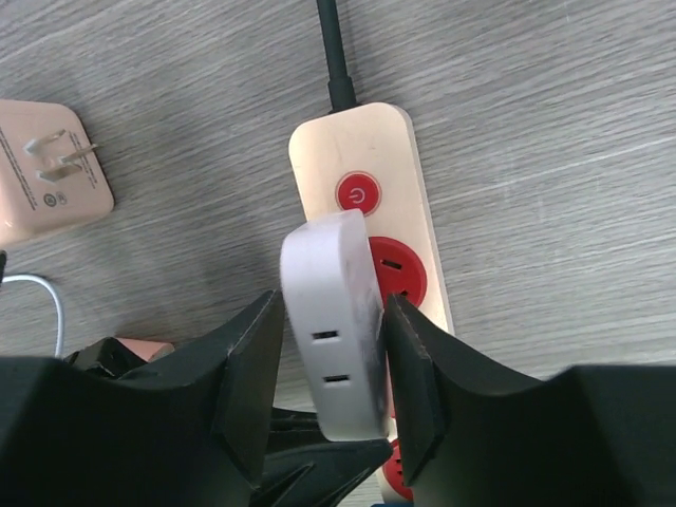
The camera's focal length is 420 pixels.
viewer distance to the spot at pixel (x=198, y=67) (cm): 18.5
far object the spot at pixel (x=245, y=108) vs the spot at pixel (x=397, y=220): spot at pixel (x=245, y=108)
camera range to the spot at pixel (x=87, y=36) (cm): 19.2
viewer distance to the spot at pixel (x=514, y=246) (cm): 17.6
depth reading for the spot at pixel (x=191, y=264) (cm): 21.4
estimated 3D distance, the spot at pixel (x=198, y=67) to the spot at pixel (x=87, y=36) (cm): 5.8
